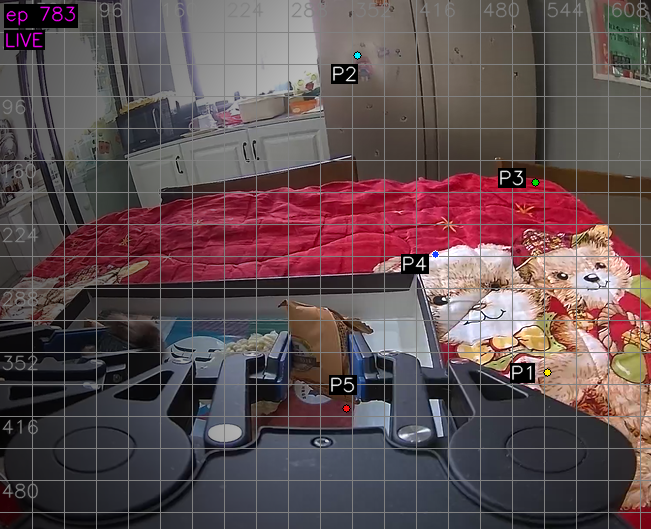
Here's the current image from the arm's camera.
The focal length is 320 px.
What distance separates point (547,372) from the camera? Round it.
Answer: 6 inches
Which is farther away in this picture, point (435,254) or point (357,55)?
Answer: Point (357,55)
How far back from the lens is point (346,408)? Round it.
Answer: 7 inches
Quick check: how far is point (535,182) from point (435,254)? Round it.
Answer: 12 inches
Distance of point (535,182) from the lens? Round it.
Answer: 17 inches
